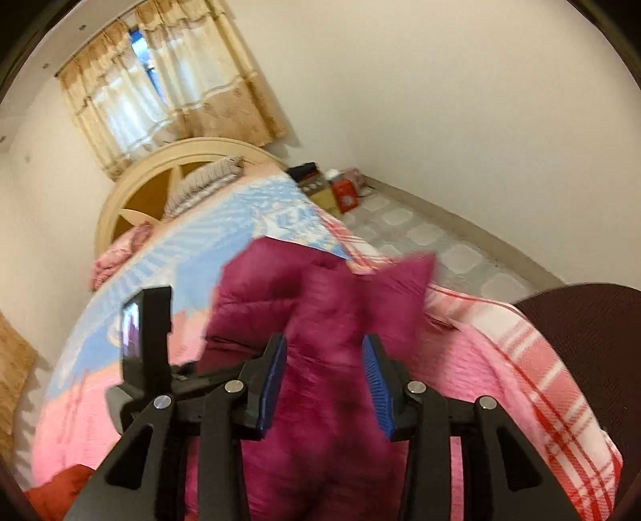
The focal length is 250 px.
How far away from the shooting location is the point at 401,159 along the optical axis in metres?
1.30

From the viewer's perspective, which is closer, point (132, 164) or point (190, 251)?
point (190, 251)

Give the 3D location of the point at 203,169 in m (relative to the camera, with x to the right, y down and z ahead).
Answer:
(-0.783, -0.685, 1.376)

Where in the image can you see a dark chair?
(593,329)

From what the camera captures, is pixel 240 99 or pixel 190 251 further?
pixel 240 99

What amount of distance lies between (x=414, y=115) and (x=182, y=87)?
156.0 cm

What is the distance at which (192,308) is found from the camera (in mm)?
454

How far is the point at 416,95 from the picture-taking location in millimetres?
853

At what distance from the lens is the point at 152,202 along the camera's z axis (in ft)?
4.78

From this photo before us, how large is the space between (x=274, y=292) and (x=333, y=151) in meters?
1.91

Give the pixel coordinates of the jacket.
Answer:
(321, 305)

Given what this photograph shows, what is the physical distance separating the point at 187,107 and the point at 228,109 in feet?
1.04

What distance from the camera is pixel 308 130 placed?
1.68m

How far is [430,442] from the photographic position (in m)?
0.05

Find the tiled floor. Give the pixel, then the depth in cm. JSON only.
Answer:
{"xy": [441, 241], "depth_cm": 114.5}

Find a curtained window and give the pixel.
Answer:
[160, 88]

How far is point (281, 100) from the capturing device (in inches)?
58.71

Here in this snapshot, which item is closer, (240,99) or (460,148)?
(460,148)

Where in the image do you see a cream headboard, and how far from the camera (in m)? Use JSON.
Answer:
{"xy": [136, 180], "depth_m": 1.324}

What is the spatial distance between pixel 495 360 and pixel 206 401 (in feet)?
0.66

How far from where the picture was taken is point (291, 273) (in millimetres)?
221

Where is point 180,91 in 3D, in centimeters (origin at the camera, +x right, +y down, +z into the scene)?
(-100.6, -128.5, 115.4)
